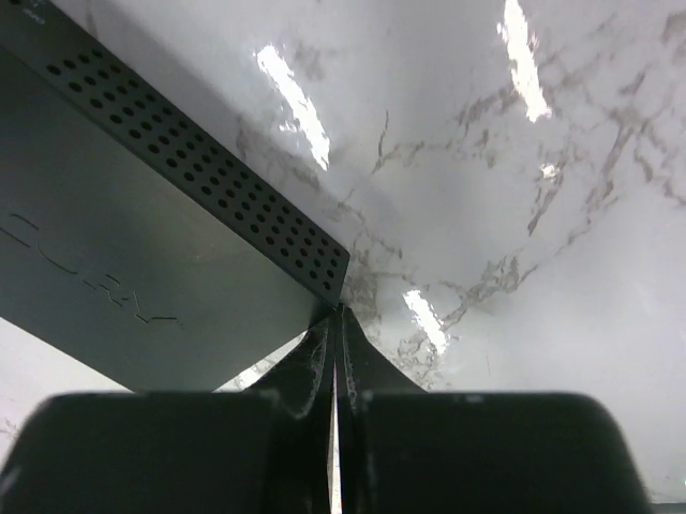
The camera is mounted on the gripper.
1. For the log: distance between the switch at pixel (x=130, y=252) and the spot at pixel (x=35, y=200)? In centimetres, please.
Roughly 2.6 cm in a straight line.
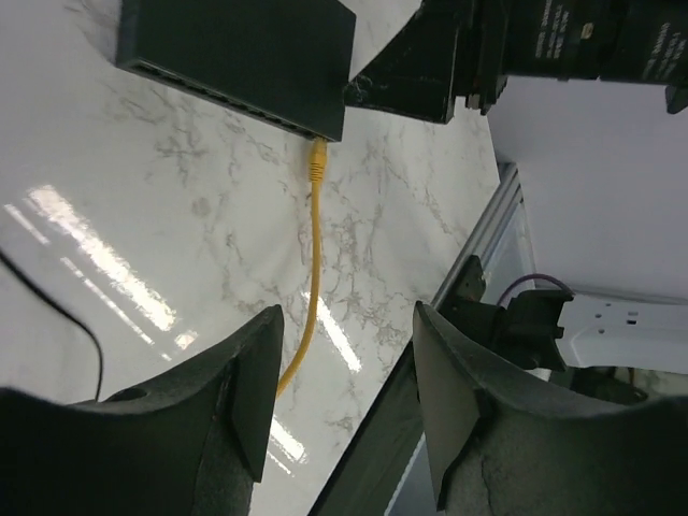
2. For the log: distance between the yellow plug at pixel (x=317, y=159) and the spot at pixel (x=161, y=409)? In centimetres, please.
Roughly 28.3 cm in a straight line.
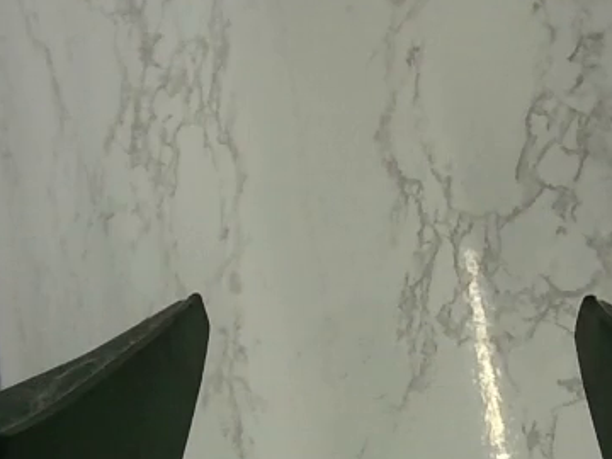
3. For the log: distance between the spot at pixel (x=453, y=114) and the spot at pixel (x=260, y=313)? In centimetres, please.
Roughly 17.2 cm in a straight line.
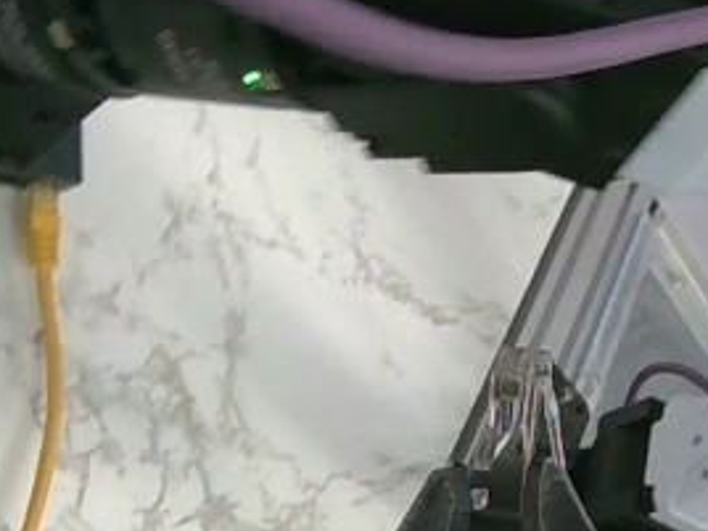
4. For the log: distance between the spot at pixel (x=667, y=77) and the spot at pixel (x=93, y=88)? In centimetres, please.
Roughly 15.4 cm in a straight line.
